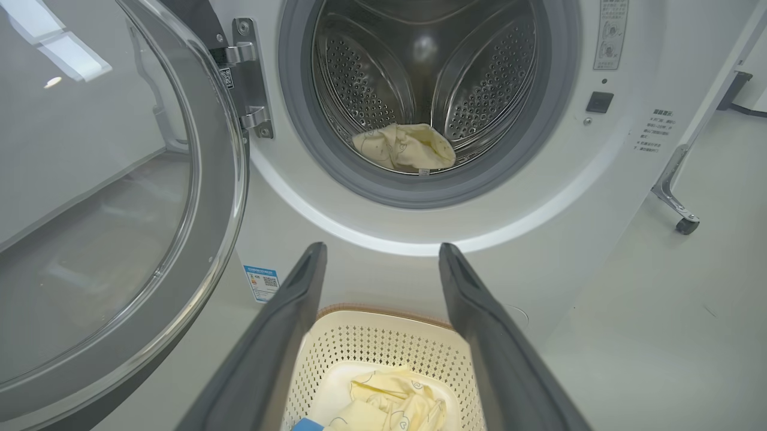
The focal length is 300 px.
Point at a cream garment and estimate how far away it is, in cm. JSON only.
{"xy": [398, 145], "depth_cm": 46.9}
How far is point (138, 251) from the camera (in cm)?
25.9
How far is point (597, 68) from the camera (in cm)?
29.4
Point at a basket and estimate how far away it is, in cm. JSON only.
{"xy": [358, 343], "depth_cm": 50.9}
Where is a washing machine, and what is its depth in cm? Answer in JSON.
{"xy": [187, 106], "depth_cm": 24.6}
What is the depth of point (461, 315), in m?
0.089
